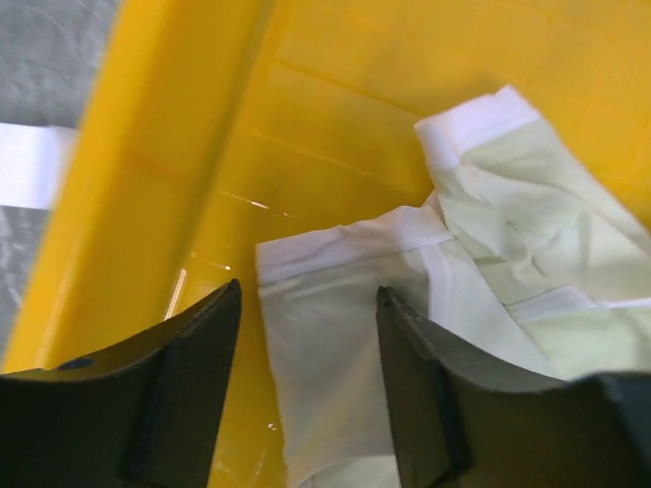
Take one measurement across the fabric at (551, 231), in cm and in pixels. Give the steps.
True size: about 5.5 cm
Edge pixels: (488, 283), (604, 189)
Apparent size = sqrt((604 - 488)^2 + (283 - 189)^2) = 149 px
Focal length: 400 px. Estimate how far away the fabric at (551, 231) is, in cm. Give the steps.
Depth = focal length * true size / apparent size = 400 * 5.5 / 149 = 14.8 cm
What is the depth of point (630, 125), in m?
0.157
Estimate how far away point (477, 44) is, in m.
0.154
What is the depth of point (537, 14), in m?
0.154
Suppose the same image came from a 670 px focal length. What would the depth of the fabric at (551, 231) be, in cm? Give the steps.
Depth = focal length * true size / apparent size = 670 * 5.5 / 149 = 24.7 cm
